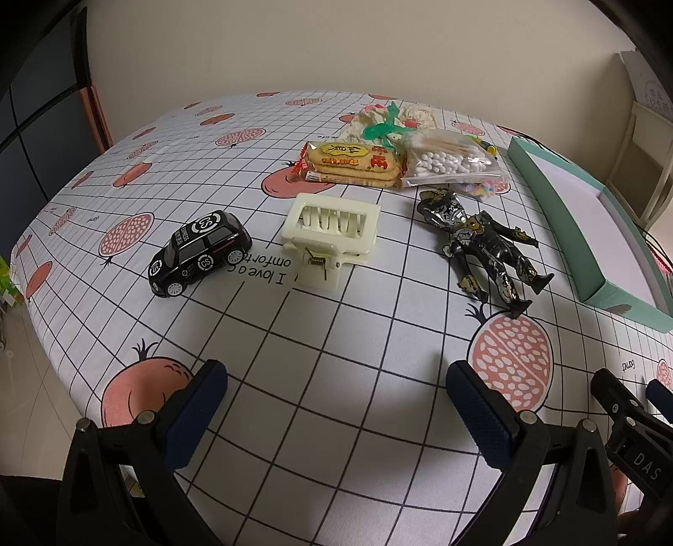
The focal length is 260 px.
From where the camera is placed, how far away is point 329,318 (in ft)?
0.43

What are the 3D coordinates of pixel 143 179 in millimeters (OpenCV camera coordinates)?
(-265, -155, 258)

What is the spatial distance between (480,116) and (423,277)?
1.640 ft

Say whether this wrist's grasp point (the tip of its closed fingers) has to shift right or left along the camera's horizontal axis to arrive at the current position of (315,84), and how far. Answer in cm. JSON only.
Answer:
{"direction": "left", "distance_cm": 5.1}

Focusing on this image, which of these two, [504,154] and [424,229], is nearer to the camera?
[424,229]

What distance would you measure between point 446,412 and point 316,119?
0.39 meters

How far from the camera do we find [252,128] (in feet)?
1.05

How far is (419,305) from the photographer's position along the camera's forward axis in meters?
0.13

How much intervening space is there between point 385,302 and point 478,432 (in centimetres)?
8.1

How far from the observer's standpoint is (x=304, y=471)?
8.6 cm

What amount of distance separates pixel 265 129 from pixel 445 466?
1.330 feet

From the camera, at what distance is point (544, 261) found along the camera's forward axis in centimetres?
15.7

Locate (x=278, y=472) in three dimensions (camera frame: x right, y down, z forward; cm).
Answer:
(-2.4, 7.4, 8.6)

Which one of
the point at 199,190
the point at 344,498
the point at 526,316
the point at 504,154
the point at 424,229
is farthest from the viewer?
the point at 504,154

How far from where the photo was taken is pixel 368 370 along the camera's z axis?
11.3 centimetres

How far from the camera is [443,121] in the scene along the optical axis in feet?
1.17

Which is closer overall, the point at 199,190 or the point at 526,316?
the point at 526,316

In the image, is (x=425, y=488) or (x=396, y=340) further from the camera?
(x=396, y=340)

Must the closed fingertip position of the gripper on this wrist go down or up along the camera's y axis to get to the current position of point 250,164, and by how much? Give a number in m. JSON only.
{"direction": "up", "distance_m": 0.169}

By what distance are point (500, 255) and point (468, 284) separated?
1.07 inches

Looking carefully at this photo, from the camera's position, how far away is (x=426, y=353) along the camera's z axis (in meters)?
0.12

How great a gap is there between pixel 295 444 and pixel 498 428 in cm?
7.8

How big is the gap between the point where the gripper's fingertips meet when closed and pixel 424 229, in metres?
0.11

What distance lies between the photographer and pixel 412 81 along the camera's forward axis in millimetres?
391

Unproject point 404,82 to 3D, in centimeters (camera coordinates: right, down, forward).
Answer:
(14.3, -44.4, 40.3)

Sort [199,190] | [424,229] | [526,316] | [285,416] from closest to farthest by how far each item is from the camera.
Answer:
[285,416] → [526,316] → [424,229] → [199,190]

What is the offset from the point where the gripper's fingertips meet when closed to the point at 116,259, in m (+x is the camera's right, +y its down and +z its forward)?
(-0.194, -0.063, 0.036)
